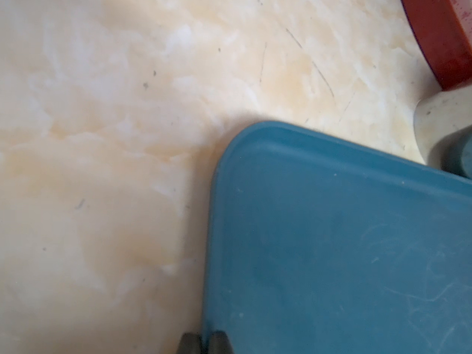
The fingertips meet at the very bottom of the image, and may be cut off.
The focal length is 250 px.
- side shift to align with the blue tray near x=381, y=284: 9.5 cm to the right
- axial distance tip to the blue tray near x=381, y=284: 3.9 cm
